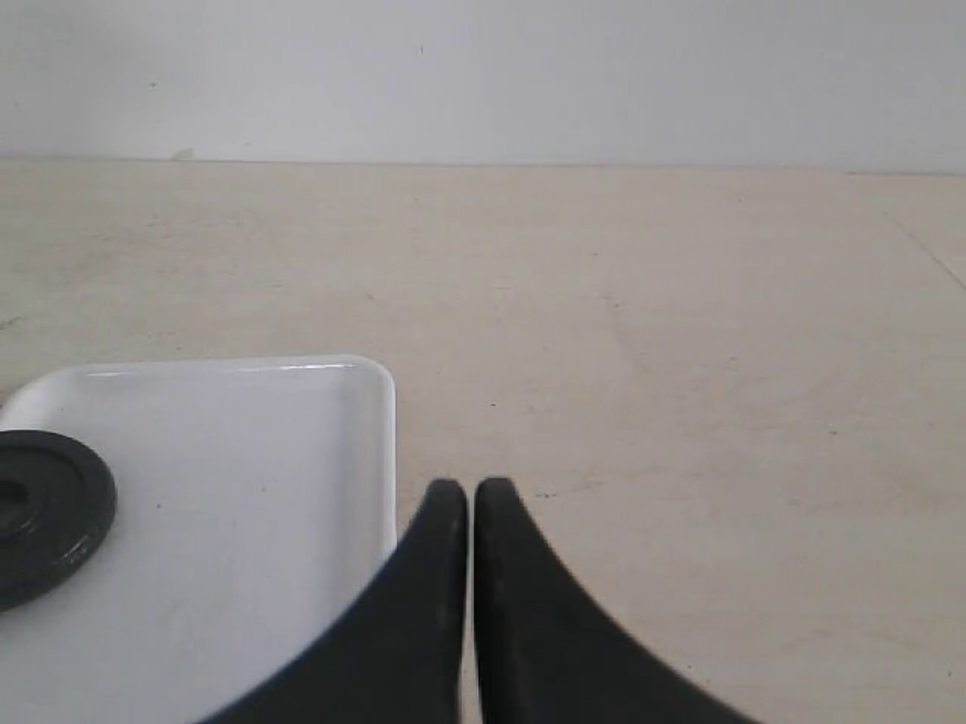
[request] Gripper needs to go left or right to reach the tray at pixel (258, 515)?
[reply] left
[request] remaining fingertip advance to the tray at pixel (258, 515)?
[reply] 0.184 m
